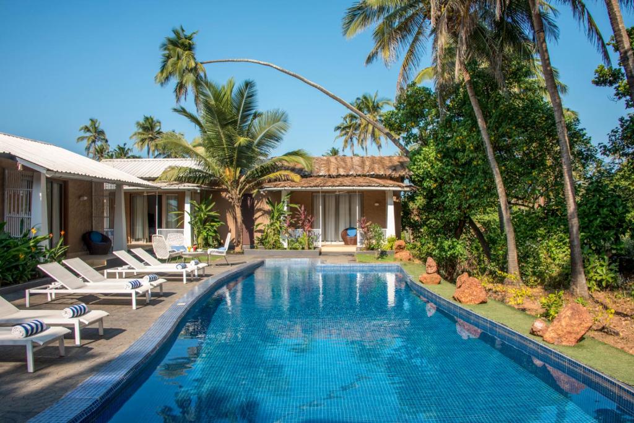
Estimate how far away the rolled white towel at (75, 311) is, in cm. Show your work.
Endpoints: (62, 313), (89, 308)
Physical span ~ 34.8 cm
Span in pixels = sqrt((89 - 62)**2 + (313 - 308)**2) = 27 px
Focal length ~ 450 px
Distance from the camera = focal length * physical span / span in pixels = 450 * 34.8 / 27 = 580.0 cm
